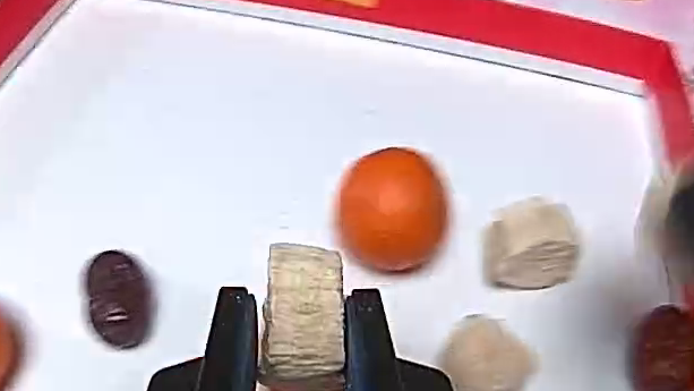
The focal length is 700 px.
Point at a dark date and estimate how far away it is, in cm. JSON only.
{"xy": [118, 298], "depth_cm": 17.4}
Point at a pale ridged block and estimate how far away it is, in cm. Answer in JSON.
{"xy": [302, 309], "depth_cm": 11.2}
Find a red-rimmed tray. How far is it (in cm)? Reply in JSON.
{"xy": [668, 90], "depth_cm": 24.1}
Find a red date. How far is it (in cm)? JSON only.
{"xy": [665, 355], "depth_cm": 16.2}
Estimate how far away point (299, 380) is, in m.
0.112
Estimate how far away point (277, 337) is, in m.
0.110
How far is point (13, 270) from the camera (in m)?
0.197
